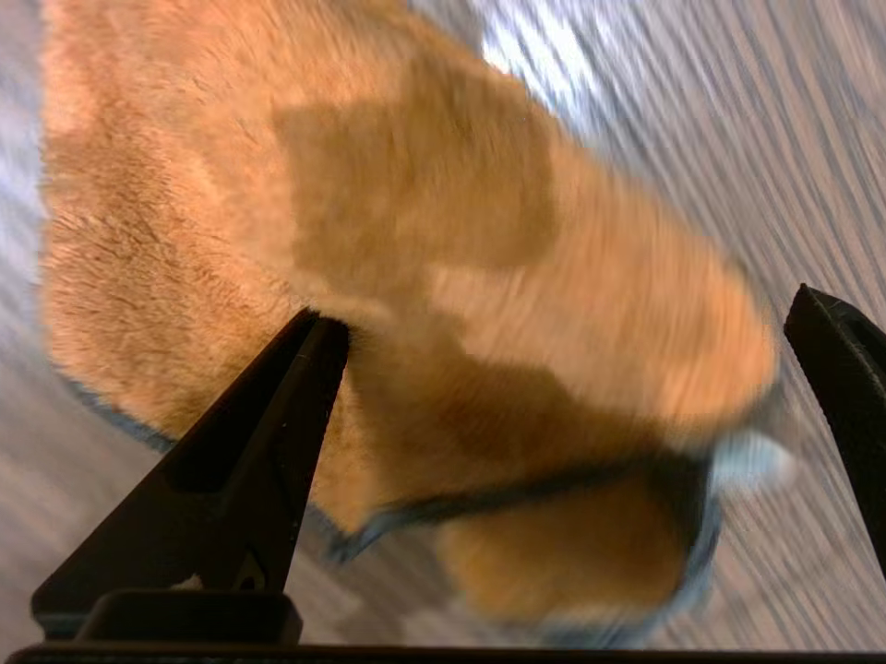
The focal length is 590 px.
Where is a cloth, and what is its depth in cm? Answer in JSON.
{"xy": [415, 304], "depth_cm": 12.4}
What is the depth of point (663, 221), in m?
0.15
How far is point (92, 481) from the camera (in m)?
0.14
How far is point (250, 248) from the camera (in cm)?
11.9
